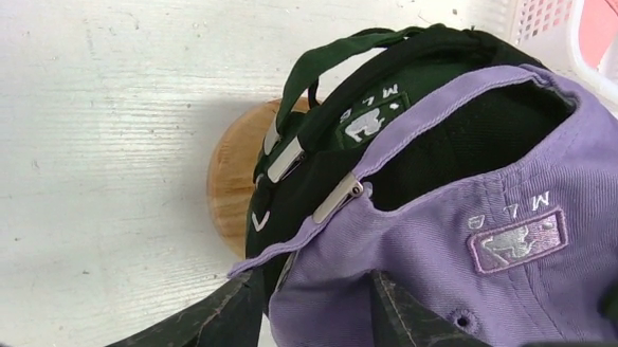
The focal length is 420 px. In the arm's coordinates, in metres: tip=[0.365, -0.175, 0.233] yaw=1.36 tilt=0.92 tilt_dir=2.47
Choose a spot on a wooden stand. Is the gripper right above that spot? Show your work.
Wooden stand: pixel (236, 153)
Going straight down, the gripper lands at: (315, 279)
Error right in the picture ≈ 0.034 m (as if seen from straight overhead; perspective puts the point's pixel left of the landing spot)
Error up in the picture ≈ 0.062 m
Picture right, in the arm's axes = (cos(yaw), sin(yaw)) = (cos(1.36), sin(1.36)) = (0.209, 0.978)
Picture up, in the arm's axes = (-sin(yaw), cos(yaw)) = (-0.978, 0.209)
Move = error right · picture right + error up · picture up = 0.034 · (0.209, 0.978) + 0.062 · (-0.978, 0.209) = (-0.054, 0.046) m
New position = tip + move = (0.365, -0.175) + (-0.054, 0.046) = (0.311, -0.129) m
Distance to move = √((-0.054)² + 0.046²) = 0.071 m
Lined up (within 0.02 m)? 0.071 ≥ 0.02, so no
